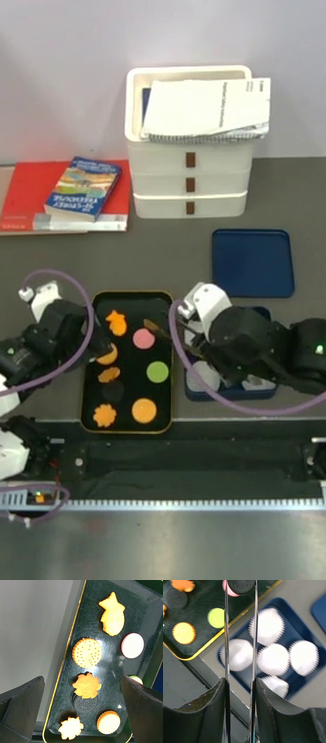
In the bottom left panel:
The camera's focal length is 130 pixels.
[request] Could you estimate how far the orange flower-edged cookie at (86, 685) is from the camera?
a) 44.2 cm b) 21.5 cm
[reply] b)
[request] To grasp the cookies at (87, 652), what opening width is needed?
a) 4.9 cm b) 3.1 cm
[reply] a)
[request] I'm wondering how far the paler orange flower at (70, 728) is from the orange flower-edged cookie at (86, 685).
a) 1.9 cm b) 5.1 cm c) 8.5 cm d) 3.1 cm
[reply] c)
